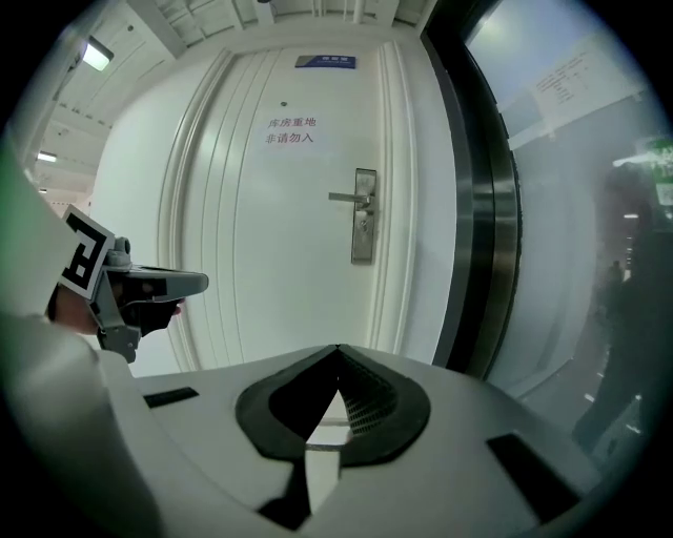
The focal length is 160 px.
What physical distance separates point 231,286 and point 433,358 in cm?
85.2

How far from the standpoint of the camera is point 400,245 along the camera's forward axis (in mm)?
491

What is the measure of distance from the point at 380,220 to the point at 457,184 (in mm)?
350

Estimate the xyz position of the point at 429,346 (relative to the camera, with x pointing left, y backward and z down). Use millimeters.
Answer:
(-361, -546, 314)

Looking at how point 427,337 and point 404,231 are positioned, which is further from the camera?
point 427,337

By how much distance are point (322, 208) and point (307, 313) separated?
37.2cm

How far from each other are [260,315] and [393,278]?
49.9cm

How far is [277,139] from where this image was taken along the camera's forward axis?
0.486 m

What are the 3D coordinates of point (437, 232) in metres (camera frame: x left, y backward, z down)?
(-0.348, -0.501, -0.121)

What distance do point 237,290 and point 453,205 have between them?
0.873m

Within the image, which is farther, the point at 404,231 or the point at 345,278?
the point at 345,278

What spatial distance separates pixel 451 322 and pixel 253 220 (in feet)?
2.646

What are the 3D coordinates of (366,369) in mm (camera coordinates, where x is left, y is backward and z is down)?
(-15, -78, 56)

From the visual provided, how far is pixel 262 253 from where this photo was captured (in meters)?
0.531

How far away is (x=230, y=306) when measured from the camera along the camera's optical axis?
548 millimetres

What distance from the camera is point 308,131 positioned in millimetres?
487

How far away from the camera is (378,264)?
515 millimetres

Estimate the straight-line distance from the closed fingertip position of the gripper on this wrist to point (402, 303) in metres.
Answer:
0.457

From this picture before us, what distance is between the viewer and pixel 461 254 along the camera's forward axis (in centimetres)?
48.4

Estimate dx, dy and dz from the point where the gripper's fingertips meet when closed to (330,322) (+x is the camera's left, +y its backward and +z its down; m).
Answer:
(0.022, -0.451, 0.145)

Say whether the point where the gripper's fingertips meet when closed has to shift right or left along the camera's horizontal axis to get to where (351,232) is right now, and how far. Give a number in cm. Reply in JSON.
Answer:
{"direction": "right", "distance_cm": 5.1}

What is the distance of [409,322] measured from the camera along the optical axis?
52.6 cm

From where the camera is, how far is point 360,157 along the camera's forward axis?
0.502m

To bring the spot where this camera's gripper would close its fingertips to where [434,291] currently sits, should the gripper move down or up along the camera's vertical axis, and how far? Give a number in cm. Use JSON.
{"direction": "down", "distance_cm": 3.5}
